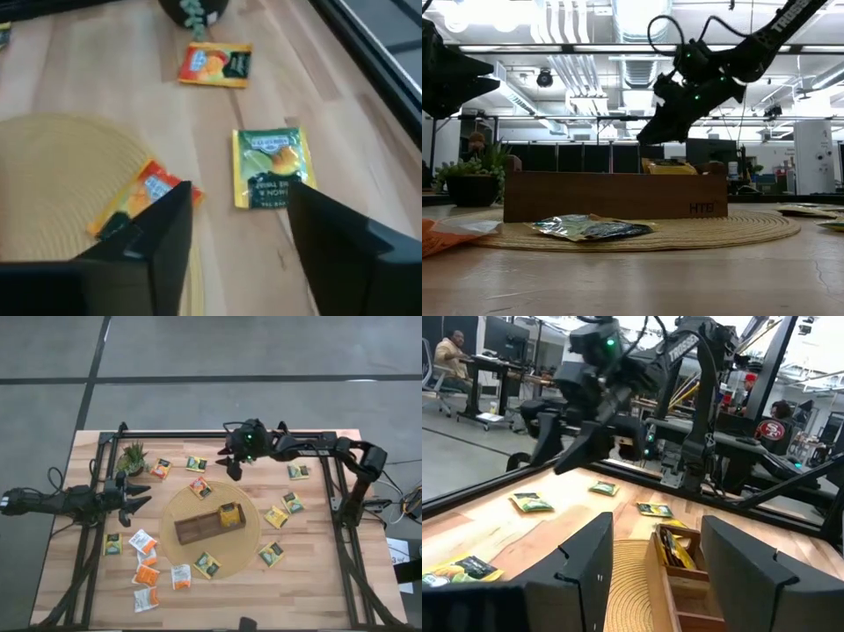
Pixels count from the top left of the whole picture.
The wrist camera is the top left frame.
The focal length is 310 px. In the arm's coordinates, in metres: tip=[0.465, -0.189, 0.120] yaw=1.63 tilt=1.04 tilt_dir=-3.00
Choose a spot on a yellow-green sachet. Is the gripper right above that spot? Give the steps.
Yellow-green sachet: pixel (269, 166)
Going straight down, the gripper lands at: (257, 288)
Offset right in the picture ≈ 0.018 m
Offset up in the picture ≈ 0.093 m
Picture right, in the arm's axes = (cos(yaw), sin(yaw)) = (cos(1.63), sin(1.63)) = (-0.059, 0.998)
Picture up, in the arm's axes = (-sin(yaw), cos(yaw)) = (-0.998, -0.059)
Move = offset right * picture right + offset up * picture up = 0.018 * (-0.059, 0.998) + 0.093 * (-0.998, -0.059) = (-0.094, 0.012) m
New position = tip + move = (0.465, -0.189) + (-0.094, 0.012) = (0.371, -0.177) m
Length of the move = sqrt((-0.094)^2 + 0.012^2) = 0.095 m
Lined up (within 0.02 m)? 0.095 >= 0.02, so no
